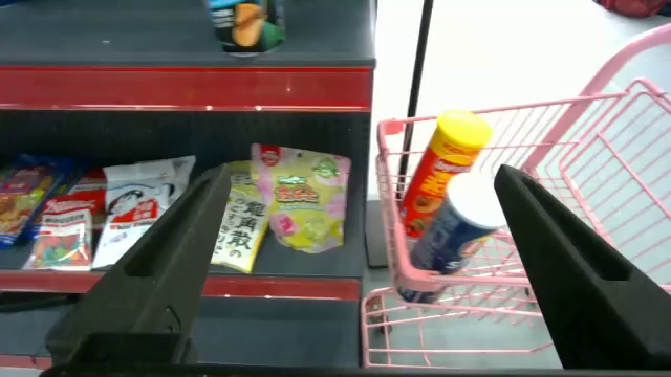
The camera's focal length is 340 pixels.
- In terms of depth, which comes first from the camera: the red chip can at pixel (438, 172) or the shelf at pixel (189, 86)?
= shelf
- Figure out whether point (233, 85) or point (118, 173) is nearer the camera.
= point (233, 85)
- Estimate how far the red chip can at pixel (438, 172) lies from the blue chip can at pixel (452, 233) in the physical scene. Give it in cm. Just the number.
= 12.7
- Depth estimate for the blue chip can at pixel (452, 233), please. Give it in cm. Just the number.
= 35.7
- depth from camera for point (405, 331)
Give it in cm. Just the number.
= 107.6
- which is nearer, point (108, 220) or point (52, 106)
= point (52, 106)
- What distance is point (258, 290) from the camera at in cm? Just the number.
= 64.6
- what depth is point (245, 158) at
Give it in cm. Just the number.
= 81.0
